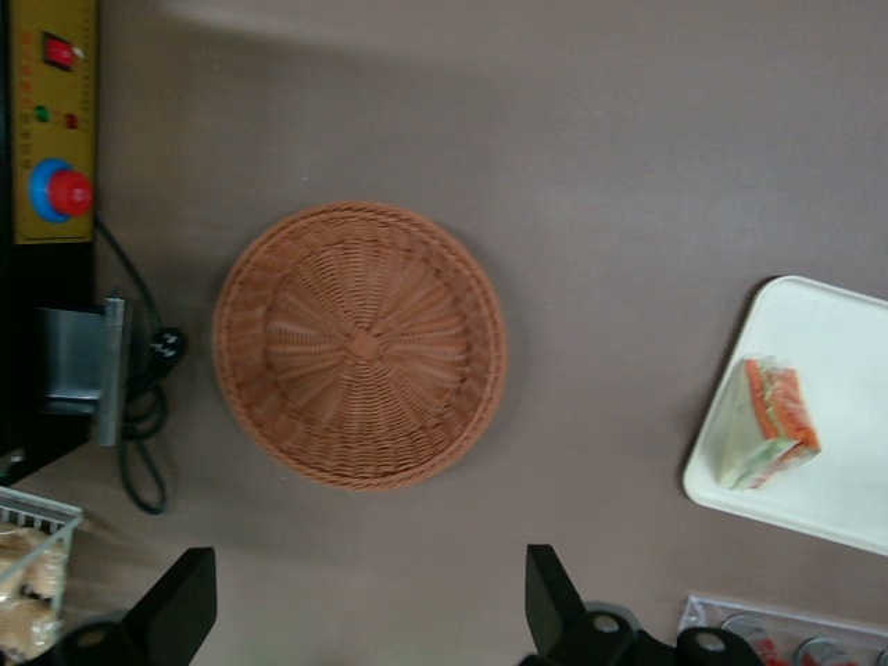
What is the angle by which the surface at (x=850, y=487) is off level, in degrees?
approximately 0 degrees
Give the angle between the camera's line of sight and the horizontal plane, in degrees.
approximately 78 degrees
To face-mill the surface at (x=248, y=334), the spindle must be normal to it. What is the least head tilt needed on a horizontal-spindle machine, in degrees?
approximately 38 degrees
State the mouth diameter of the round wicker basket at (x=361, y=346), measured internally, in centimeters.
approximately 27.4 centimetres
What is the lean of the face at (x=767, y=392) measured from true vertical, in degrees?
approximately 19 degrees
